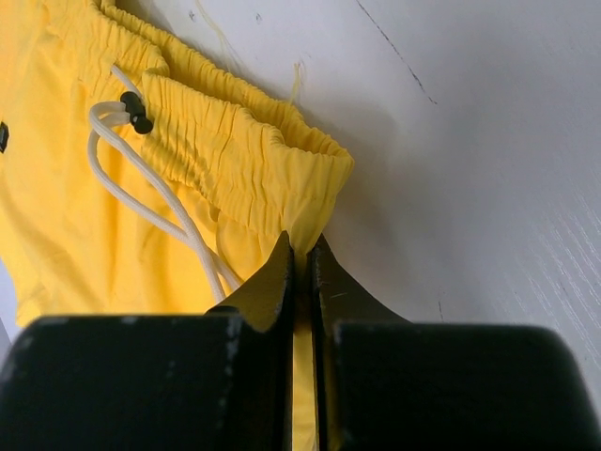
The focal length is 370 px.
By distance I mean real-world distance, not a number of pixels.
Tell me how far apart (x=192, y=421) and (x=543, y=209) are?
13.2 cm

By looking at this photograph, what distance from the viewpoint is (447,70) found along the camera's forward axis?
13.8 cm

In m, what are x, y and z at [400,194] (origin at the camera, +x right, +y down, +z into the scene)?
(0.038, -0.007, 0.155)

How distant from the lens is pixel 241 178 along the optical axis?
142 mm

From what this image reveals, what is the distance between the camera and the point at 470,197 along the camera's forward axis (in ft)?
0.45

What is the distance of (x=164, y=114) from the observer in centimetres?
15.1

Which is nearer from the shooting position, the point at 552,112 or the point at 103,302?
the point at 552,112

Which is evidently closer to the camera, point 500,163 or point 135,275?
point 500,163

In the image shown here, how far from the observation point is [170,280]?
19.9 cm

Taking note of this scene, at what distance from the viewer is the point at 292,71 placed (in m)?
0.17

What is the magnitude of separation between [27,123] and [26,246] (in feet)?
0.30

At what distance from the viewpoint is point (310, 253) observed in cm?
12.9

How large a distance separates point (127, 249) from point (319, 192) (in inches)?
5.66

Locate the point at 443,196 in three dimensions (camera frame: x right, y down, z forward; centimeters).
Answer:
(5.2, -0.5, 14.4)

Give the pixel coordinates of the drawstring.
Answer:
(150, 183)

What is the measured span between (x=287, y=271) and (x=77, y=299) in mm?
214

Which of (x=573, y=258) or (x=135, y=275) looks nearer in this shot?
(x=573, y=258)

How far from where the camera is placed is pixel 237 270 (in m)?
0.15
